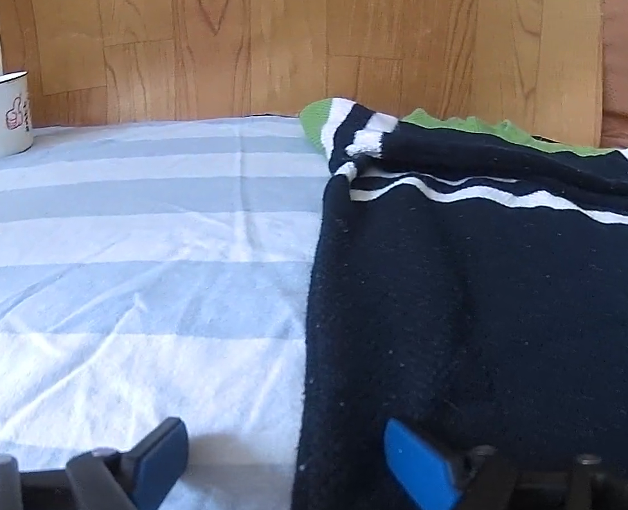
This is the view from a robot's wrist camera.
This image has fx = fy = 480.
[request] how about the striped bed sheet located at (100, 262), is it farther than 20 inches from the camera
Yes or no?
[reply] No.
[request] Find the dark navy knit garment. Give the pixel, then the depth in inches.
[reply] (524, 313), 8.8 inches
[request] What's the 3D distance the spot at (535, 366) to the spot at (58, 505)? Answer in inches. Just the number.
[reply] 7.5
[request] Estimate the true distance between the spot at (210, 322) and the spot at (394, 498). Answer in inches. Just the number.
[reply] 4.5
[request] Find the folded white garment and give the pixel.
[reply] Folded white garment not visible.
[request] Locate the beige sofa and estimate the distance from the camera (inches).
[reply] Not in frame.
